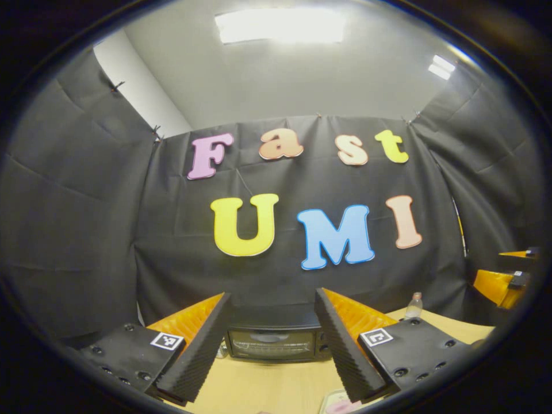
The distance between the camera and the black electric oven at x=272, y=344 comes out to 42.7 centimetres.
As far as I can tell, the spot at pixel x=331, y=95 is 209.6 centimetres from the camera.
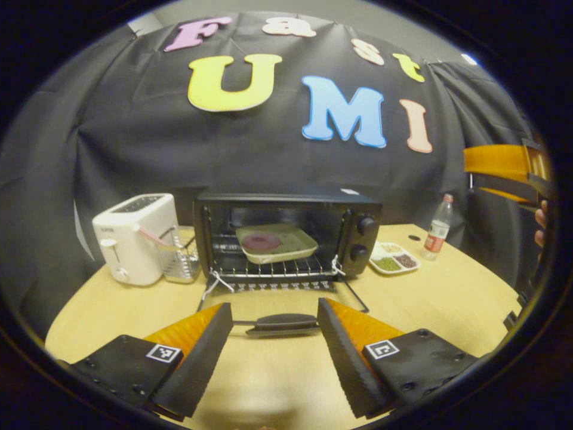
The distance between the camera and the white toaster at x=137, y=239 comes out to 27.9 centimetres.
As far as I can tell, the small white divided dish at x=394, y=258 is 46.4 centimetres from the camera.
